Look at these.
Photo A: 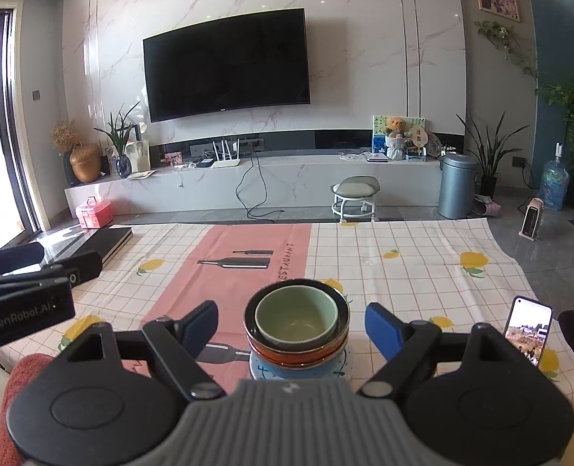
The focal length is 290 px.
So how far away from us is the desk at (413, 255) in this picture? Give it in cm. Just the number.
64
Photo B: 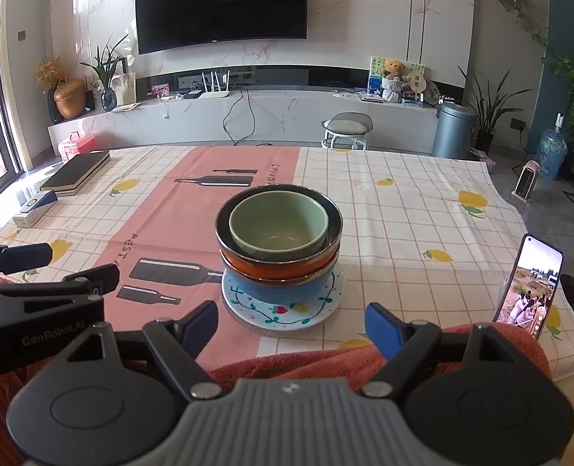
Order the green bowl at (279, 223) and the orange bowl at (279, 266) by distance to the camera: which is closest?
orange bowl
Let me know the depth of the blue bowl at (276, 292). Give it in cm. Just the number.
28
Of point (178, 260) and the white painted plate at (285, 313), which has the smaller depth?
white painted plate at (285, 313)
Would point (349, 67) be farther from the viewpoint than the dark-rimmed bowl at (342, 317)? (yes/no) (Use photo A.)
yes
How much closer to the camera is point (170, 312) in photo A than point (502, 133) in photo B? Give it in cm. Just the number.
128
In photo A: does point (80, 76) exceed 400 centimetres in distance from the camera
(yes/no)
no
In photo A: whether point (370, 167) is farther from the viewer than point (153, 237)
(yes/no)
yes
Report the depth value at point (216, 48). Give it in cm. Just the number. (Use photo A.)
167
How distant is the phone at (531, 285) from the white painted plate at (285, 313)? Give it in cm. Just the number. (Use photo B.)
31
